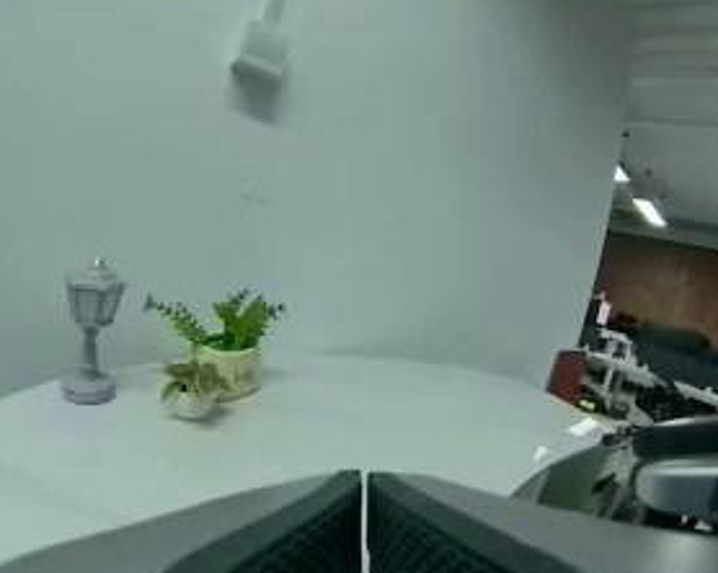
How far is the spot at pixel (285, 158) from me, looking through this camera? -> around 75.1 cm
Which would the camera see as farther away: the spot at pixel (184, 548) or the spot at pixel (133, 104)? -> the spot at pixel (133, 104)
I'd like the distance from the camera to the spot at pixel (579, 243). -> around 170.7 cm
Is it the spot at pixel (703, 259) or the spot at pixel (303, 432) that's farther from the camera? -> the spot at pixel (703, 259)
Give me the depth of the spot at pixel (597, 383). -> around 370.6 cm
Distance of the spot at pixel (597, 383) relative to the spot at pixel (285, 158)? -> around 420.2 cm
